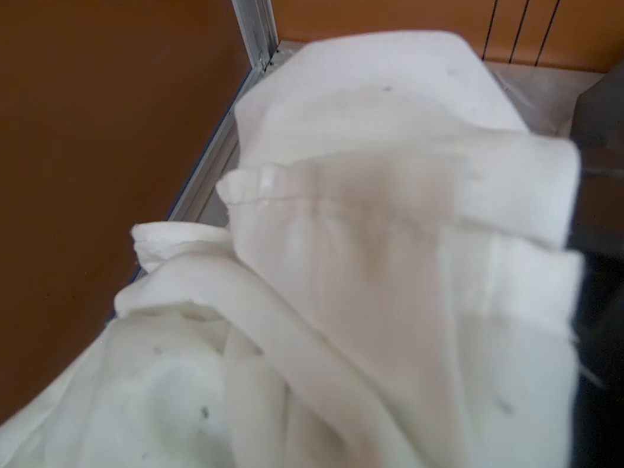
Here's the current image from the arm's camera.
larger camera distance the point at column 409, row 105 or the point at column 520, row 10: The point at column 520, row 10
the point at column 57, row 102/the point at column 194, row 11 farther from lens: The point at column 194, row 11
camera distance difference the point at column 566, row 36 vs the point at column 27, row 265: 121 millimetres
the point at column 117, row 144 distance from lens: 422 millimetres
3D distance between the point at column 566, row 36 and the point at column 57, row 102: 584 millimetres
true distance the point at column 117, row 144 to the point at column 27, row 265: 132 millimetres
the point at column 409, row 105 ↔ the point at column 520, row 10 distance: 533 millimetres
